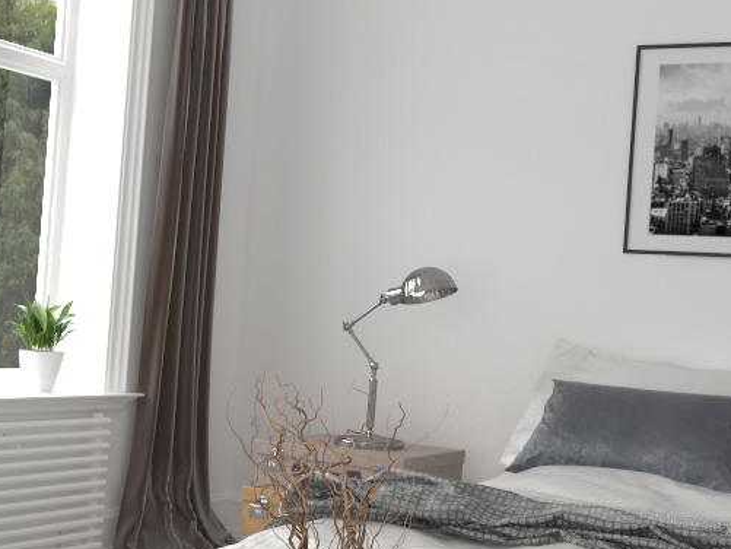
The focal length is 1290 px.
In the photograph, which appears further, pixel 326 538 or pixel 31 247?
pixel 31 247

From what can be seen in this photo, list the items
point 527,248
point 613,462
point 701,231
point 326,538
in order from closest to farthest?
point 326,538 < point 613,462 < point 701,231 < point 527,248

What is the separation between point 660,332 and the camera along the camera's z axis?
4906mm

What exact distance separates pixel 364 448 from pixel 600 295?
1.11m

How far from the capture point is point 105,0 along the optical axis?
530 centimetres

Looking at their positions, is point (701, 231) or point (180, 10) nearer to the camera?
point (701, 231)

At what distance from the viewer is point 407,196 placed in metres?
5.50

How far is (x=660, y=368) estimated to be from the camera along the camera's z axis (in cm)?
465

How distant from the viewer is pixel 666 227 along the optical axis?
16.1 feet

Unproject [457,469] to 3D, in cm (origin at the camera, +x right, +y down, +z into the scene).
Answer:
(36, 76, 502)

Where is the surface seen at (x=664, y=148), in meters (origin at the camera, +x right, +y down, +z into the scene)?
(1.15, -0.49, 4.94)

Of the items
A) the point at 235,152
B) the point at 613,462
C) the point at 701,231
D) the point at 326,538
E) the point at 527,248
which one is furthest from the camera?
the point at 235,152

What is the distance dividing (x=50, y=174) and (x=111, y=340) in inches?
28.7

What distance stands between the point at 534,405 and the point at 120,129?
198 centimetres

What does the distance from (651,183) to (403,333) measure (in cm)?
123

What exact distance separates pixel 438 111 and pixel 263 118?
888 millimetres

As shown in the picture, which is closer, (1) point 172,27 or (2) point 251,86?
(1) point 172,27

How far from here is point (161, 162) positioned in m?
5.25

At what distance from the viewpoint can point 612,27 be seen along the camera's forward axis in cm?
509

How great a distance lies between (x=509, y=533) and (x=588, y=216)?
7.10 ft

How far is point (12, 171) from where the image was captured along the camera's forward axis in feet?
16.9

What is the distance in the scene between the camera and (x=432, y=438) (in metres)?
5.36

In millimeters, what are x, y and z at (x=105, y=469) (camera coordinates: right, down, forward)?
(-993, 748, 4996)
